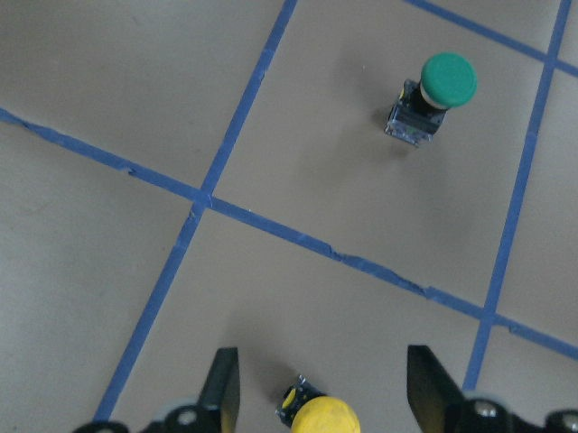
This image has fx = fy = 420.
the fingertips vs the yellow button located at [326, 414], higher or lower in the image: higher
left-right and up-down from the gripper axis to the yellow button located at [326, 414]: right: 9 millimeters; down: 66 millimeters
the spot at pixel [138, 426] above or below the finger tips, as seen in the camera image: below
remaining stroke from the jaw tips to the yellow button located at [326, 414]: 76 millimeters
